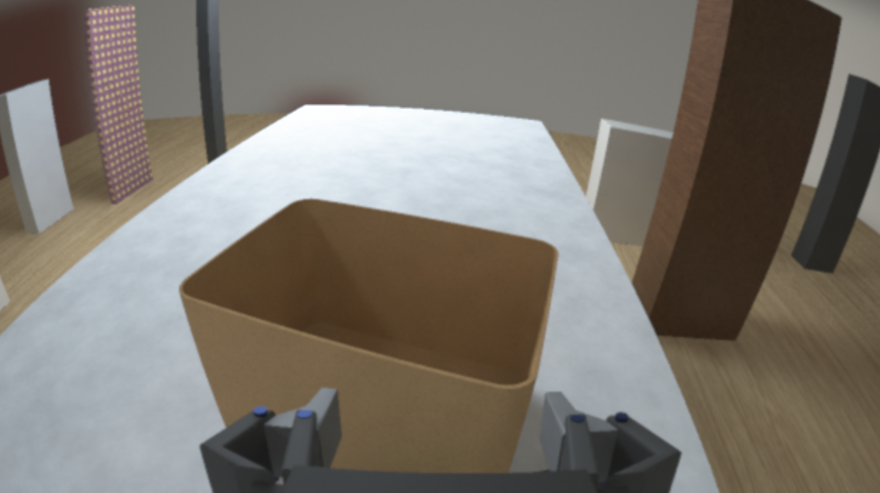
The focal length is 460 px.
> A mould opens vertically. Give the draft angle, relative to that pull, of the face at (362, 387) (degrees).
0 degrees
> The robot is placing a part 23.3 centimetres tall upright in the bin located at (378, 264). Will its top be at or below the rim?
No
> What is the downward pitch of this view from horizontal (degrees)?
28 degrees
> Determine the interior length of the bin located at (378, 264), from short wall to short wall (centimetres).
24.3 centimetres
